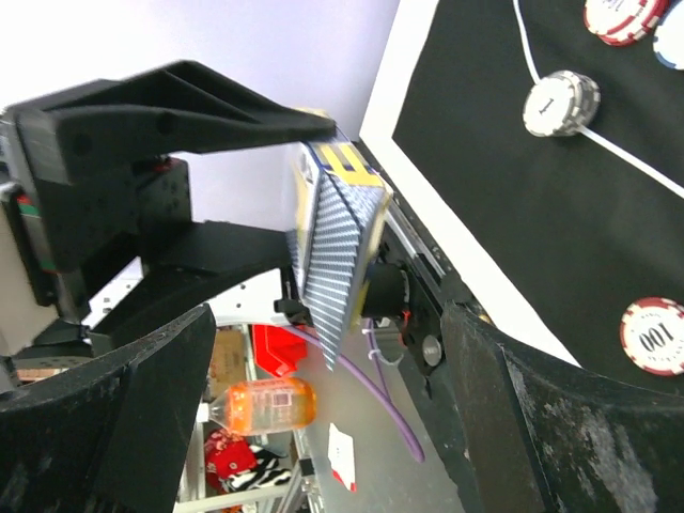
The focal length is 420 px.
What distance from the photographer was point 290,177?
0.734ft

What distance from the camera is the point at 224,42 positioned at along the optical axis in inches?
20.87

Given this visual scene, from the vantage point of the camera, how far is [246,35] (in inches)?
20.95

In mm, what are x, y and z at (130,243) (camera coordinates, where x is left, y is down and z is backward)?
(105, -8, -204)

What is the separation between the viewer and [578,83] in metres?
0.263

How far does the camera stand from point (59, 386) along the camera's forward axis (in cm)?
8.0

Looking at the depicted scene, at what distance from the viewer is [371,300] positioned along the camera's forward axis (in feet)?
1.495

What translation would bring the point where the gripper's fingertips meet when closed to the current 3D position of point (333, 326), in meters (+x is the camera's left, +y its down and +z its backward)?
(-0.002, 0.006, -0.008)

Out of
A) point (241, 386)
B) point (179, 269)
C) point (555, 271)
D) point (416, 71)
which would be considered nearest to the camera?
point (179, 269)

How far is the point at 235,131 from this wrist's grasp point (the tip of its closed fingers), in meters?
0.083

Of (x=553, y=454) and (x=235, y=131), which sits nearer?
(x=553, y=454)

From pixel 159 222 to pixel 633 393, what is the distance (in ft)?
0.679

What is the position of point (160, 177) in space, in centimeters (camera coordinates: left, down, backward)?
(9.1, -4.0, -20.7)

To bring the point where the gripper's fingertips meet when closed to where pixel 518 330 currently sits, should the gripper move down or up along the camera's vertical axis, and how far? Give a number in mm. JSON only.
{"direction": "down", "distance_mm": 37}

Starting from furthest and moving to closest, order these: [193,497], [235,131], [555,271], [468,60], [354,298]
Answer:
[193,497] > [468,60] > [555,271] > [235,131] > [354,298]

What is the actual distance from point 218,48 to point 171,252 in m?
0.416

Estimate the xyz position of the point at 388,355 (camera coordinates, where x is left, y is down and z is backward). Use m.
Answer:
(-0.054, 0.120, -0.520)

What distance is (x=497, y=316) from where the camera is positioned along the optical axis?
0.353 m

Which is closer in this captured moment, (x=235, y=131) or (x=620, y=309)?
(x=235, y=131)

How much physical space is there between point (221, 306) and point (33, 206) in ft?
0.901

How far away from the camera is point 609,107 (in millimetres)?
264

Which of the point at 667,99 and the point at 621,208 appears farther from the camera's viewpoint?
the point at 621,208

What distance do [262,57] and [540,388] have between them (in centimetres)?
57.8

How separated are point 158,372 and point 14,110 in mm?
94

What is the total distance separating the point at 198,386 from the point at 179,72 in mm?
143

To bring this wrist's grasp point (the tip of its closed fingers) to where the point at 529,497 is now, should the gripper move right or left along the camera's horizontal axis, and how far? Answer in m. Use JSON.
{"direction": "right", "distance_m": 0.042}

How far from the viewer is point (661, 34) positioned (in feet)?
0.737
